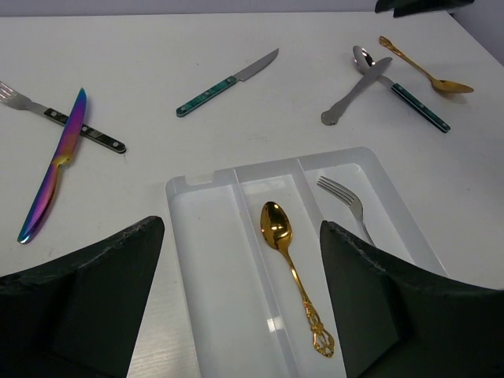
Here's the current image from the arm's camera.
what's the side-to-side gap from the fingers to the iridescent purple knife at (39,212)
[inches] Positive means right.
-8.6
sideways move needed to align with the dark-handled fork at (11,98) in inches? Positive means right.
-12.2
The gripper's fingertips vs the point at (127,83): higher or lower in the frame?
lower
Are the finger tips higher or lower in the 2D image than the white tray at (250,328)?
higher
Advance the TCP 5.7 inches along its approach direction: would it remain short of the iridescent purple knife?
no
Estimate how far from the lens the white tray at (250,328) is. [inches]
11.6
